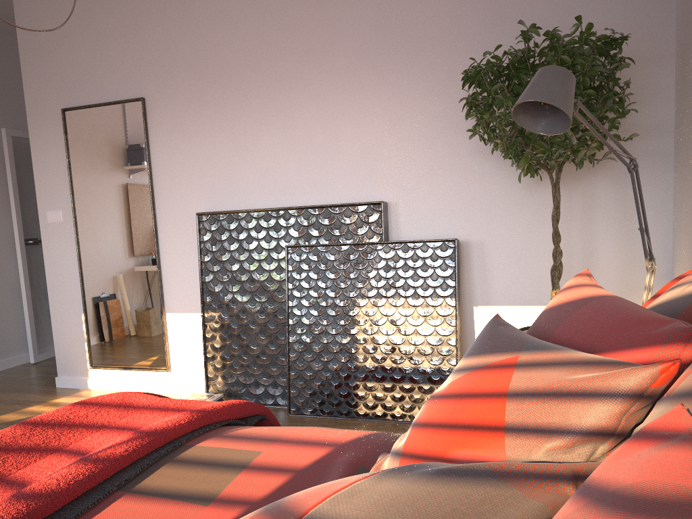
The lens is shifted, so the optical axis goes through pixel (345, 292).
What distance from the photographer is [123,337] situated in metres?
4.26

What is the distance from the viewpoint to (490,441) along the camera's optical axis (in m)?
1.11

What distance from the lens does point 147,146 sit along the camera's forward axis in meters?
3.97

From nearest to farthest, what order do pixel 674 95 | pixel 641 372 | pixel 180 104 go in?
pixel 641 372 → pixel 674 95 → pixel 180 104

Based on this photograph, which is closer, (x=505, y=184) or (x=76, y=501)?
(x=76, y=501)

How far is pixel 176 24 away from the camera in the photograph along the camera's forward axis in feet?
12.5

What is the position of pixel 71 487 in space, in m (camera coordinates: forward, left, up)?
(1.32, 0.60, -0.43)

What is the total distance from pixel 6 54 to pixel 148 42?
7.48ft

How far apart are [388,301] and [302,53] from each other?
5.14ft

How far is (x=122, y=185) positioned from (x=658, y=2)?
334cm

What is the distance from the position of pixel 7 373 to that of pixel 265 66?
347 centimetres

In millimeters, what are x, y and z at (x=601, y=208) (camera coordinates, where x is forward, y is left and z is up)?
(3144, -1344, 441)

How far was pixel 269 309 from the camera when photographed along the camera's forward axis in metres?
3.74

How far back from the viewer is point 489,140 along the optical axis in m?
2.79

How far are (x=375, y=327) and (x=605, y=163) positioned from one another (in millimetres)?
1497

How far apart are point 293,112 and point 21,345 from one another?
354cm

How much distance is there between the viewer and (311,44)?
11.6 ft

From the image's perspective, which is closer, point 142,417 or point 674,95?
point 142,417

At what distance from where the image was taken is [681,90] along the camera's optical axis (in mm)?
2807

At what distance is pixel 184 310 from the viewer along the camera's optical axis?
4.08 m

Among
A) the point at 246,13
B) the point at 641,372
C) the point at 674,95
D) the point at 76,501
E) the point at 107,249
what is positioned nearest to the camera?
the point at 641,372

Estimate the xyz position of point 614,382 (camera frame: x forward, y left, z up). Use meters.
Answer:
(1.02, -0.46, -0.15)

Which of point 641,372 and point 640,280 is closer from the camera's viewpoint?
point 641,372
